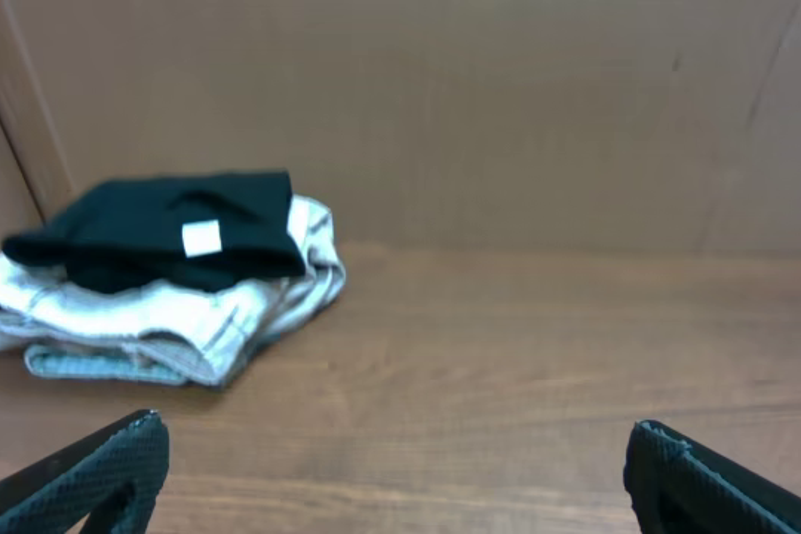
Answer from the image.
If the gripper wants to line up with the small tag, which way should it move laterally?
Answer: Left.
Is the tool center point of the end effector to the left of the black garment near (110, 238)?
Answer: No.
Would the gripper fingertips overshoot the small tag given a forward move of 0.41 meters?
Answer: Yes.
